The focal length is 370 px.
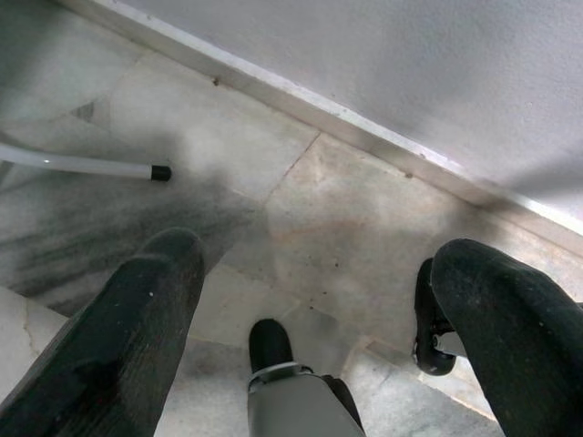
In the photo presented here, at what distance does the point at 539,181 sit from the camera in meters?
0.555

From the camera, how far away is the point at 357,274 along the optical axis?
0.643 m

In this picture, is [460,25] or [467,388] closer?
[460,25]

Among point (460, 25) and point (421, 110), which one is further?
point (421, 110)

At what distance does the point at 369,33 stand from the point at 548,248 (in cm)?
51.2

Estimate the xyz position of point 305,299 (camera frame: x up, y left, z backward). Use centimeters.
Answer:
(-13.9, -1.8, -64.4)

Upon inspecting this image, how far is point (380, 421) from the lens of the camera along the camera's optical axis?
2.026 ft

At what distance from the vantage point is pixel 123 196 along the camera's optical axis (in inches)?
26.20

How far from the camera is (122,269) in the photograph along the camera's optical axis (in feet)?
0.244

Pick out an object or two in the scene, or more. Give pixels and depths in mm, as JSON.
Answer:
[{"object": "marble-tiled floor", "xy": [345, 237], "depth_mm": 653}]

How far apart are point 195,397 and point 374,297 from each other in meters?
0.346

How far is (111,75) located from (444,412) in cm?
85.7

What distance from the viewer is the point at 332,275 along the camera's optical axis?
2.111 feet

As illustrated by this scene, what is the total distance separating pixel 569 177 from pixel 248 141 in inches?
19.80

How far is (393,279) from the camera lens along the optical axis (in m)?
0.641

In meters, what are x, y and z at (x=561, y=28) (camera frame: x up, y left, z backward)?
(0.158, -0.219, -0.303)

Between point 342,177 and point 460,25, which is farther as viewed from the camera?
point 342,177

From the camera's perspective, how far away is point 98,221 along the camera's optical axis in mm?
658
